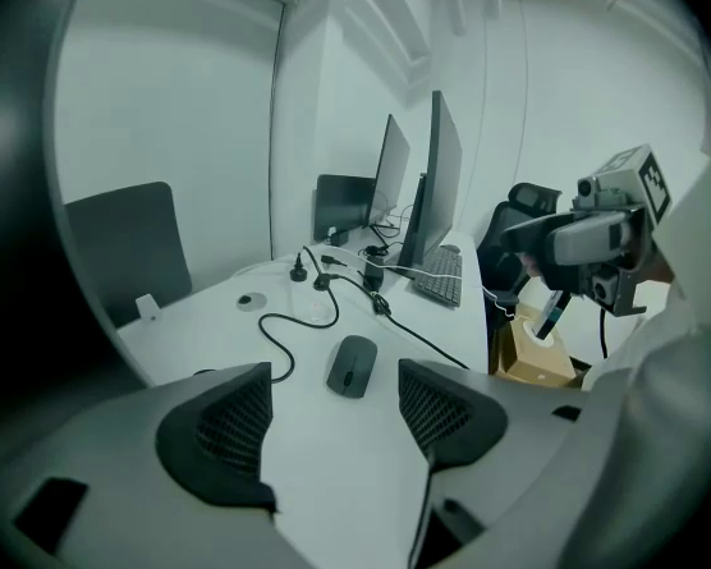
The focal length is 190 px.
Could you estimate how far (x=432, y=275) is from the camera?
557 mm

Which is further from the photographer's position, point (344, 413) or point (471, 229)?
point (471, 229)

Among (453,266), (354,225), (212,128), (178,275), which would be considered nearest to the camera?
(178,275)

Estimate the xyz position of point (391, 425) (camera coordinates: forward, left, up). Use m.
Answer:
(0.234, -0.052, -0.192)

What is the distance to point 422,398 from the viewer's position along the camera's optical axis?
7.3 centimetres

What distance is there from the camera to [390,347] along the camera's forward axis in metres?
0.354

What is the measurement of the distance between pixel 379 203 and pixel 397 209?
815 mm

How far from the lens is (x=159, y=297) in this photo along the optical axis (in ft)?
0.896

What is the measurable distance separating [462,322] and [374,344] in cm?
25.9

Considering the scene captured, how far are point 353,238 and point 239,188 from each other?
1.625 ft

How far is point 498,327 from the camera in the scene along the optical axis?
35.91 inches

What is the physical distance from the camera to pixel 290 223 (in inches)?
28.50

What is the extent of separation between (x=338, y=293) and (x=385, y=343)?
17.0cm

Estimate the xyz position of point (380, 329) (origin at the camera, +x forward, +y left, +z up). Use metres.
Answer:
(0.388, -0.051, -0.091)

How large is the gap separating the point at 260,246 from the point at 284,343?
0.593 meters

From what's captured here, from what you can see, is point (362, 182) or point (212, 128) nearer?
point (212, 128)

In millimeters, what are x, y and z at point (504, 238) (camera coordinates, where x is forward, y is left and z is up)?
(181, -162, 47)

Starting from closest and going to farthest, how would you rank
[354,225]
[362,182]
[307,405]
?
[307,405]
[362,182]
[354,225]

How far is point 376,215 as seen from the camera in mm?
737

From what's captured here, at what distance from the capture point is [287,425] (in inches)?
8.22

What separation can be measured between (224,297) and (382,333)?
0.354 metres

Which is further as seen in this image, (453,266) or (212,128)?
(453,266)

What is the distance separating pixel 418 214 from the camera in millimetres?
526
